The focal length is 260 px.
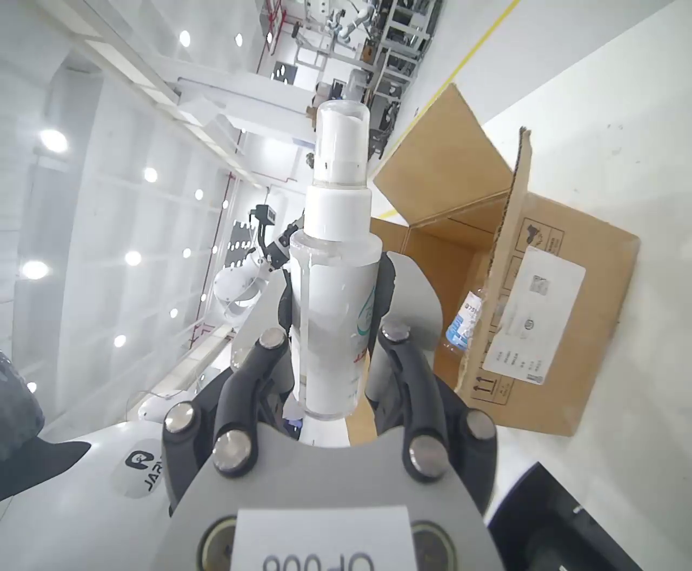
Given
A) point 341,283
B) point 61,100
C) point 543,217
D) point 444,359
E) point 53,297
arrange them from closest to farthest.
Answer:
point 341,283 → point 543,217 → point 444,359 → point 61,100 → point 53,297

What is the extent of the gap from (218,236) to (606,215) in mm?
8023

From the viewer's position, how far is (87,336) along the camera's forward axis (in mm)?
3867

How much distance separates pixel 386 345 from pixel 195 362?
7.744 meters

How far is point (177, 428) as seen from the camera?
6.1 cm

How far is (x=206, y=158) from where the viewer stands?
6065mm

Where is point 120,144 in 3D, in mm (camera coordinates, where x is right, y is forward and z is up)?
(-3246, 3746, 2036)

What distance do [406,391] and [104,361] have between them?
593.8 centimetres

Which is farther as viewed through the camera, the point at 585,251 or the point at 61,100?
the point at 61,100

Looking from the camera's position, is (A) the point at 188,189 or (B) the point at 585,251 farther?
(A) the point at 188,189

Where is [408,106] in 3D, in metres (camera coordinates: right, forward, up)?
(1.237, 4.240, 2.907)

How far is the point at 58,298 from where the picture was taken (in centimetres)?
329.3

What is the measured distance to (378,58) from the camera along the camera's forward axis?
424.7 cm

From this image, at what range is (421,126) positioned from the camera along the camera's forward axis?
29.0 cm

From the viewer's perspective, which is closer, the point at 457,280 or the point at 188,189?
the point at 457,280

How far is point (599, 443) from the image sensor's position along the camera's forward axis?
238 mm

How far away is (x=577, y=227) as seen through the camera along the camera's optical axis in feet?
0.781

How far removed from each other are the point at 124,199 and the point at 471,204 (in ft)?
17.271

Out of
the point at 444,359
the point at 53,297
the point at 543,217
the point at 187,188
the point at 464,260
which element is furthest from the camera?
the point at 187,188

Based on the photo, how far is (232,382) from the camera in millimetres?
70

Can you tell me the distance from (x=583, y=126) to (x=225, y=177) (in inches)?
310.71

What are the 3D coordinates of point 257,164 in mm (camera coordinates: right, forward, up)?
(-2155, 7081, 3136)

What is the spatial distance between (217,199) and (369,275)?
769.0cm
